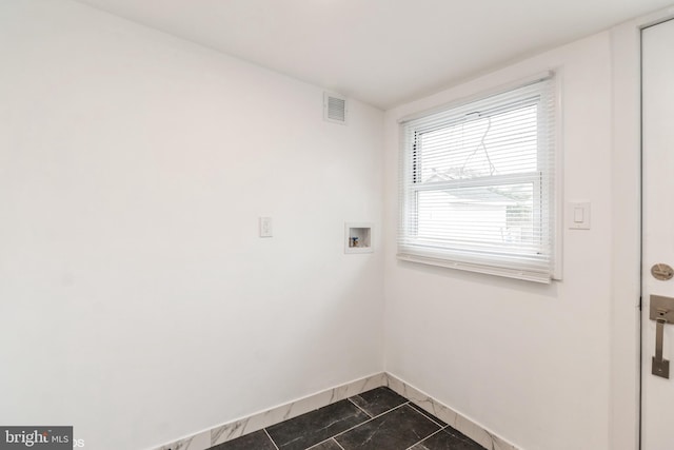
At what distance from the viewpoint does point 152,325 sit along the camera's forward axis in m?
1.60

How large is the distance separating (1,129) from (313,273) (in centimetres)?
169

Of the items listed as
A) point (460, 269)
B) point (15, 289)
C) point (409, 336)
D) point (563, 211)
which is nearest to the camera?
point (15, 289)

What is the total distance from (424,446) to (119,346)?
177 cm

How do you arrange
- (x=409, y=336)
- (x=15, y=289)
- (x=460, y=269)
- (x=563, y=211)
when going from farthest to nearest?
1. (x=409, y=336)
2. (x=460, y=269)
3. (x=563, y=211)
4. (x=15, y=289)

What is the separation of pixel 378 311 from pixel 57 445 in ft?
6.60

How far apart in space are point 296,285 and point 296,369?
1.90 feet

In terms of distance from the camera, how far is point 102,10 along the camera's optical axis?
146 cm

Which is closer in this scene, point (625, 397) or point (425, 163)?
point (625, 397)

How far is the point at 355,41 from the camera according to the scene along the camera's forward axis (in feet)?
5.34

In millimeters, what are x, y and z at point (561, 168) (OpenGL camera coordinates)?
(1149, 291, -1560)

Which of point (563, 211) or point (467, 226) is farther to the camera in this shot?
point (467, 226)

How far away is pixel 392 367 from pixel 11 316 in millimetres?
2329

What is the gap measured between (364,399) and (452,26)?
96.5 inches

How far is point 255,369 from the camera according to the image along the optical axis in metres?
1.93

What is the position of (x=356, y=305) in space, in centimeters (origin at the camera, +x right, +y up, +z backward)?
(15, -63, -241)

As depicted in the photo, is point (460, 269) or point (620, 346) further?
point (460, 269)

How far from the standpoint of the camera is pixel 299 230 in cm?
211

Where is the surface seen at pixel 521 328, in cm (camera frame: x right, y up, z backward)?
(104, -58, -172)

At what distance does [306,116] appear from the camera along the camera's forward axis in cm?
212

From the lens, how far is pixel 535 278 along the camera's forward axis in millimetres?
1632

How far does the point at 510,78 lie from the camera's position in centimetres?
179

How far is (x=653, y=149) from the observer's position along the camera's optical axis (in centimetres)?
132
